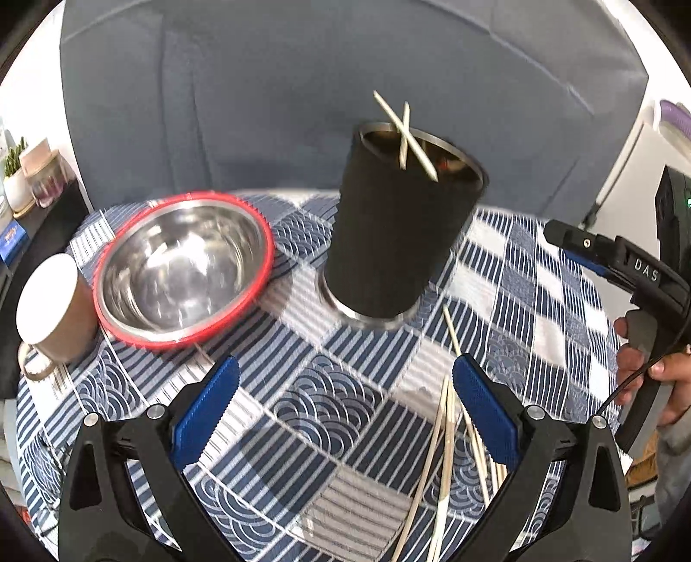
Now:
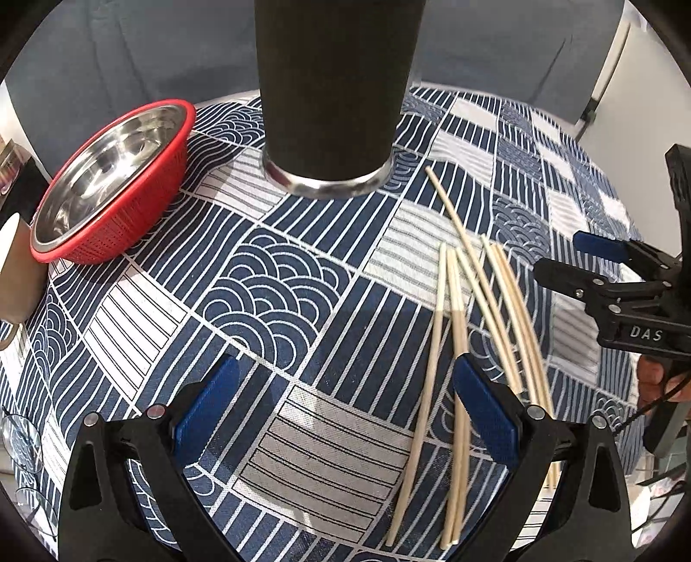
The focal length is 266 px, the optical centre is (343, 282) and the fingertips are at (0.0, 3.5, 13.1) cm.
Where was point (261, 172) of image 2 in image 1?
[317, 294]
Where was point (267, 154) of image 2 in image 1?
[324, 281]
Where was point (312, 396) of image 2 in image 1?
[351, 474]
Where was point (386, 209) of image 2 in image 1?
[411, 345]
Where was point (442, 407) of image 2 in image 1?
[432, 484]
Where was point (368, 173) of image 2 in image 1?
[401, 312]
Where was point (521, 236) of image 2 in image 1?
[505, 363]
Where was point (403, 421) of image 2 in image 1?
[407, 491]
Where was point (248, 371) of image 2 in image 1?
[309, 456]
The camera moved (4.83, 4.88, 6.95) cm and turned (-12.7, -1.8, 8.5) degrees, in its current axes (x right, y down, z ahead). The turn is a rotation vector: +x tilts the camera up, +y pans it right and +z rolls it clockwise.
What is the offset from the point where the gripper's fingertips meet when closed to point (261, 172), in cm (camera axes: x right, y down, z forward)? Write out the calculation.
Match in image 1: (317, 294)
Lens distortion: too large to triangulate
Estimated depth ≈ 20.0 cm
Right of the camera ≈ -6.8 cm
Down from the camera ≈ -9.1 cm
Offset = (right, down, depth) − fingertips = (-6.8, -9.1, 20.0) − (0.0, 3.5, 13.1) = (-6.8, -12.6, 6.9) cm
Would the fingertips close on that exact spot? no
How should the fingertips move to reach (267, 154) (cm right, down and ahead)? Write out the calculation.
Match in image 1: (324, 281)
Lens distortion: too large to triangulate
Estimated depth ≈ 19.4 cm
Right of the camera ≈ -6.2 cm
Down from the camera ≈ -10.4 cm
Offset = (right, down, depth) − fingertips = (-6.2, -10.4, 19.4) − (0.0, 3.5, 13.1) = (-6.2, -13.9, 6.3) cm
Would the fingertips close on that exact spot? no
